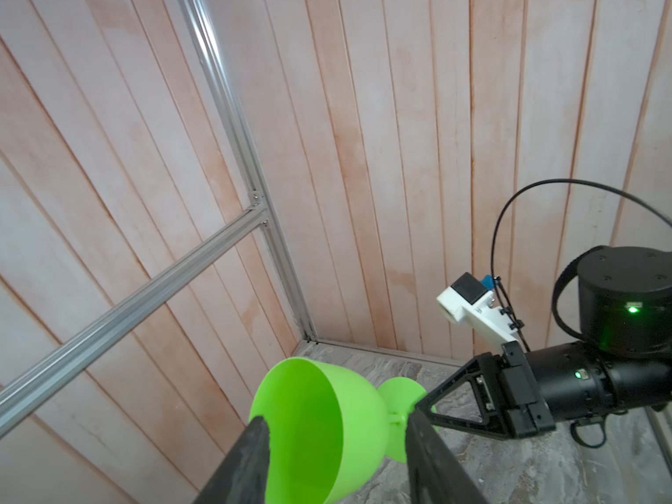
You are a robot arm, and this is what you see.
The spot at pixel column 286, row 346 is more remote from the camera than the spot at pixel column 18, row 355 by 0.44 m.
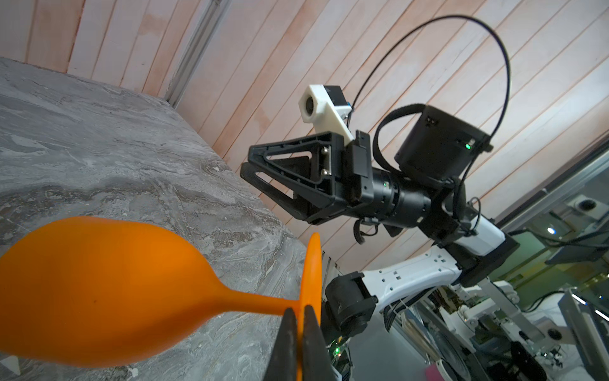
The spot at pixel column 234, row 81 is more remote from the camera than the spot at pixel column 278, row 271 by 0.19 m.
